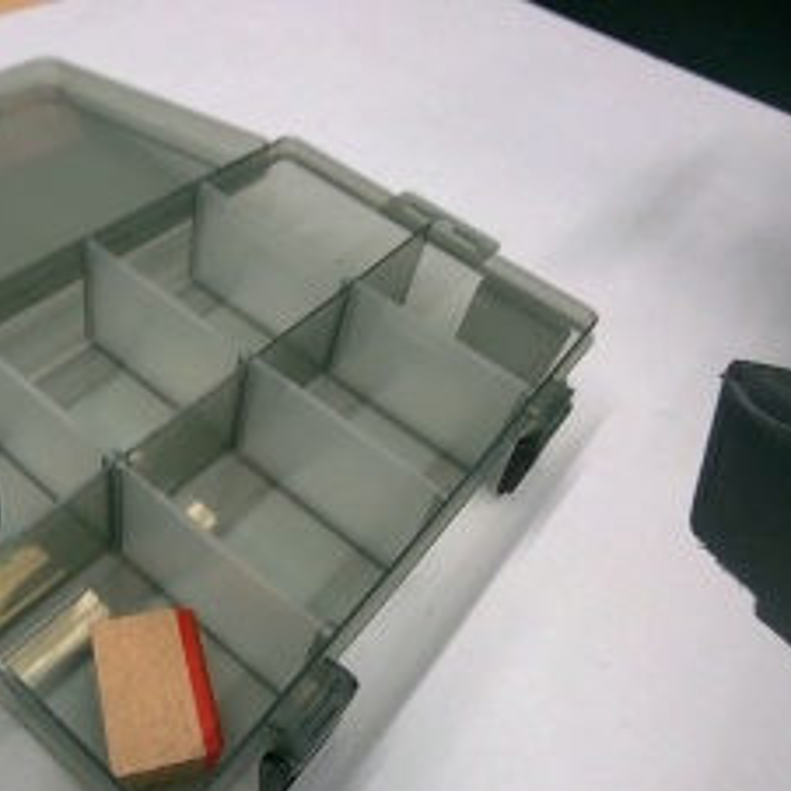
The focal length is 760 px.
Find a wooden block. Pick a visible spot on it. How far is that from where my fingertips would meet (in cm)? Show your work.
Where the fingertips would meet: pixel (358, 433), depth ~ 11.2 cm
Wooden block: pixel (159, 708), depth ~ 16.6 cm
Ahead = object depth - fingertip depth = 16.6 - 11.2 = 5.4 cm
Right of the fingertips ~ -3.9 cm
Down from the fingertips ~ 6.1 cm
Total distance = sqrt(ahead**2 + right**2 + down**2) = sqrt(5.4**2 + (-3.9)**2 + 6.1**2) = 9.0 cm
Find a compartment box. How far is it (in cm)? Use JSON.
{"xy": [271, 355], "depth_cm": 21.3}
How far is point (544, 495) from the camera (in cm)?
24.5
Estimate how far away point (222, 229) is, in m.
0.26
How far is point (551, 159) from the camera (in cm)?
38.7
